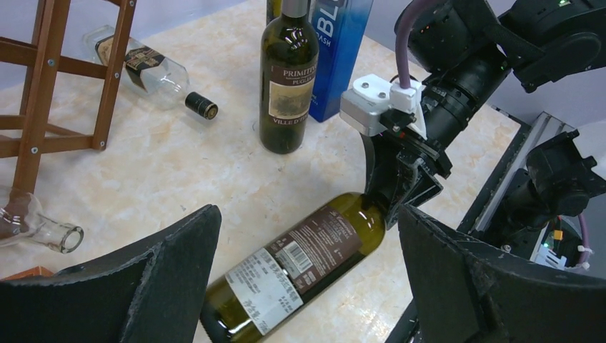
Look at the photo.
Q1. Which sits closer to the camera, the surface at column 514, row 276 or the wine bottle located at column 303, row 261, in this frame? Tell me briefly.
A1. Looks like the surface at column 514, row 276.

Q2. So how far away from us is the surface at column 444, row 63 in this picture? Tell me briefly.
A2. I'd say 28.9 cm.

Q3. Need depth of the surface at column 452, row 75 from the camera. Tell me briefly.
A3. Roughly 29.4 cm.

